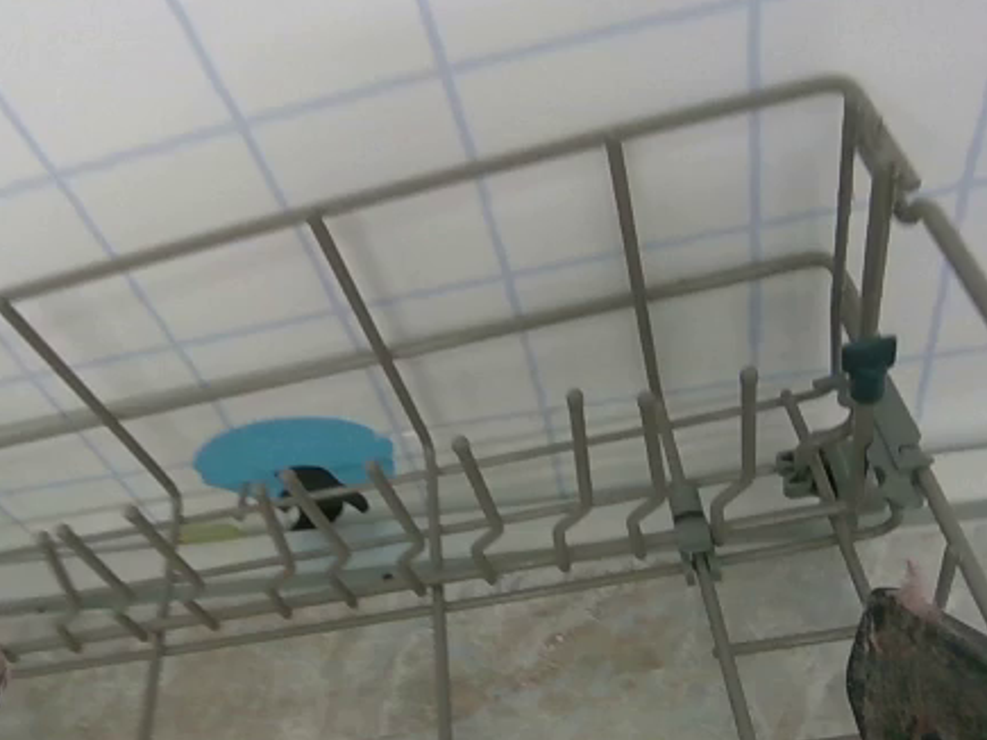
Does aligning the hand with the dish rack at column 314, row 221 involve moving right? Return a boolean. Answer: False
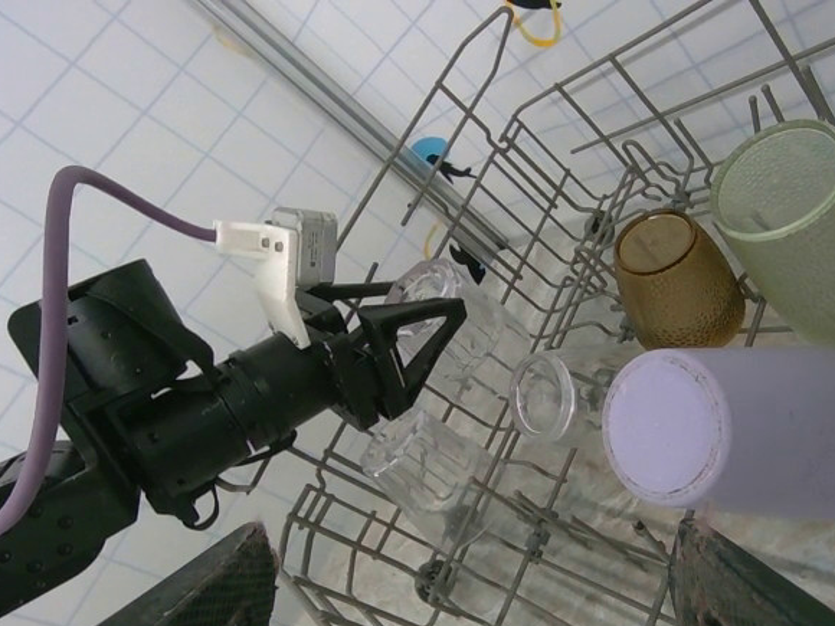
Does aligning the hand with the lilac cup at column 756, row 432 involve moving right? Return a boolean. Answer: True
